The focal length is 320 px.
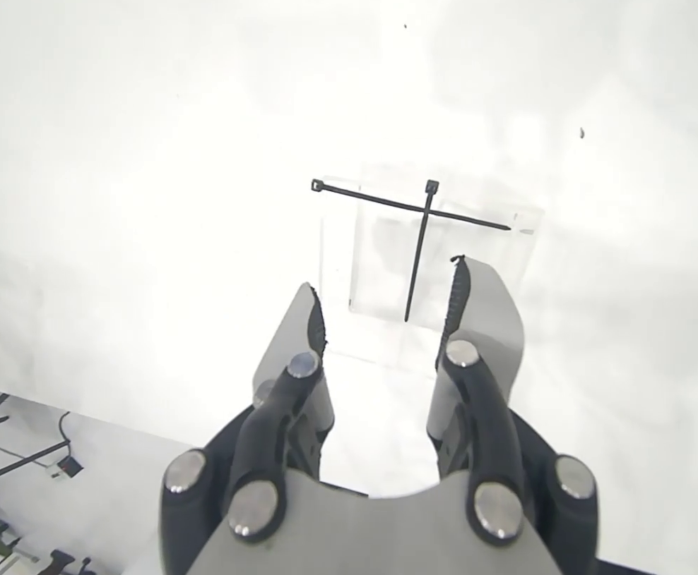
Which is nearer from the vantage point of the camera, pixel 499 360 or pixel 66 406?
pixel 499 360

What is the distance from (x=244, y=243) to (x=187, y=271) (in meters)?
0.065

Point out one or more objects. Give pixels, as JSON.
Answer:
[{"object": "small clear block", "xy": [382, 266]}, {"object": "longer zip tie", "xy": [382, 201]}, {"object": "shorter zip tie", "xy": [414, 276]}]

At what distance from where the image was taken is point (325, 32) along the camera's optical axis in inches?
5.75

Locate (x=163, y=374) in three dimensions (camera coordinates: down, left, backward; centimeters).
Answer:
(8.2, 16.6, -32.8)

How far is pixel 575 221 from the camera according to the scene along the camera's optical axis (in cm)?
13.2

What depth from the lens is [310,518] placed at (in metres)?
0.063

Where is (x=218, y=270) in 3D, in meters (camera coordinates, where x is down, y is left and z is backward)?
(-0.012, 0.089, -0.243)

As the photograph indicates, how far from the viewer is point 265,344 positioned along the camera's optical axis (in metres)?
0.255

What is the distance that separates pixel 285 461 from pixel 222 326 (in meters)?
0.212

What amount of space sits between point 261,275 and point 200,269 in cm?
5.3

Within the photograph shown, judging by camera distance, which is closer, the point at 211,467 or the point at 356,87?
the point at 211,467

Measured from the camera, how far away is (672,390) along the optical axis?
0.142 m

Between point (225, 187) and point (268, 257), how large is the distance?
4.9 cm

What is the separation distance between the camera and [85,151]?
0.244 meters

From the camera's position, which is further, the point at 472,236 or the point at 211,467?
the point at 472,236

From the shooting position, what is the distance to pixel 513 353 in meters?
0.080

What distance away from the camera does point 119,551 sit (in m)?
2.579
